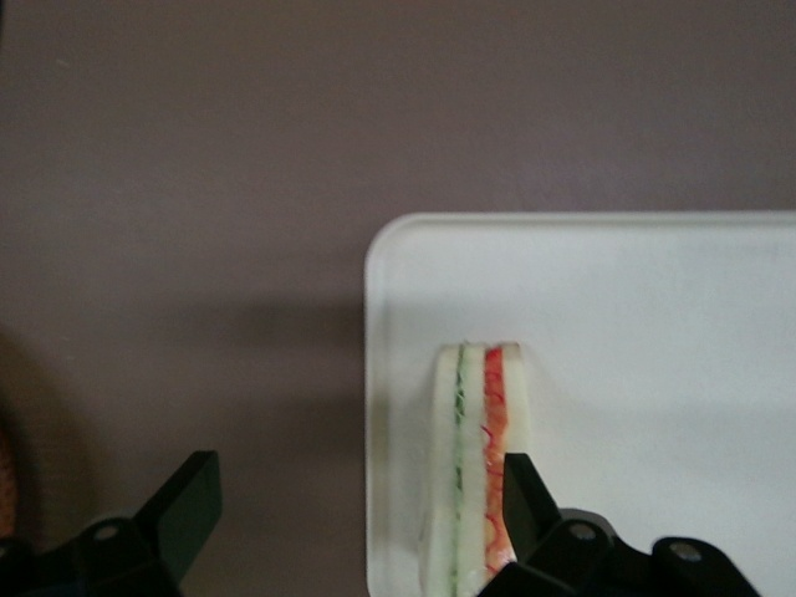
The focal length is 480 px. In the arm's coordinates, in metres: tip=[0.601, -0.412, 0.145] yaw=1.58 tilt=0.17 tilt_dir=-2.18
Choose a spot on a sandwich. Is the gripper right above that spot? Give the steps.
Sandwich: at (478, 460)
Going straight down, the gripper lands at: (411, 372)
Offset right in the picture ≈ 0.040 m
Offset up in the picture ≈ -0.034 m
Picture right, in the arm's axes = (cos(yaw), sin(yaw)) = (cos(1.58), sin(1.58)) = (-0.009, 1.000)
Picture up, in the arm's axes = (-sin(yaw), cos(yaw)) = (-1.000, -0.009)
Move = offset right * picture right + offset up * picture up = 0.040 * (-0.009, 1.000) + (-0.034) * (-1.000, -0.009) = (0.034, 0.040) m
Target = tip + move = (0.601, -0.412) + (0.034, 0.040) = (0.635, -0.372) m
Length of the move = sqrt(0.034^2 + 0.040^2) = 0.052 m
Lined up (within 0.02 m)? 0.052 >= 0.02, so no
